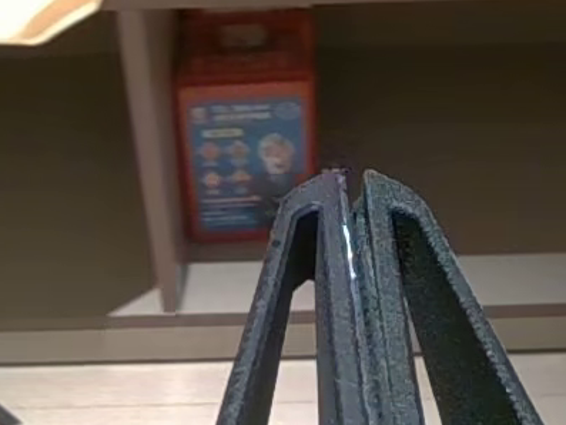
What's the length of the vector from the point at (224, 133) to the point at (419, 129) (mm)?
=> ~326 mm.
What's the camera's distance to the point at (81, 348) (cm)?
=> ~93.5 cm.
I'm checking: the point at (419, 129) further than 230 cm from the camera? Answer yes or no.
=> No.
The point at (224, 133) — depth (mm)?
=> ~903 mm.
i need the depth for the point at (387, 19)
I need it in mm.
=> ~1250 mm.
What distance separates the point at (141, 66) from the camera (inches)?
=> ~28.8 in.
